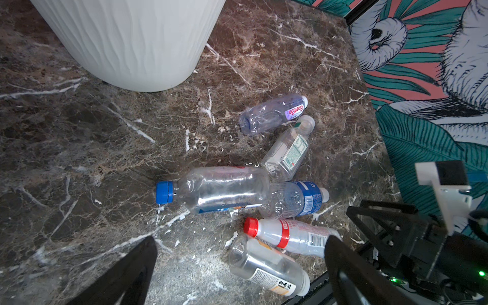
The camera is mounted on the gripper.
Which has less clearance from the photo's bottom edge, the purple label located at (293, 112) or the white-label bottle located at (302, 238)?
a. the purple label b. the white-label bottle
-> b
Which side of the photo, top or bottom, should a crop start from so that the purple label located at (293, 112) disappears before the white-label bottle located at (302, 238)?
a. bottom b. top
-> b
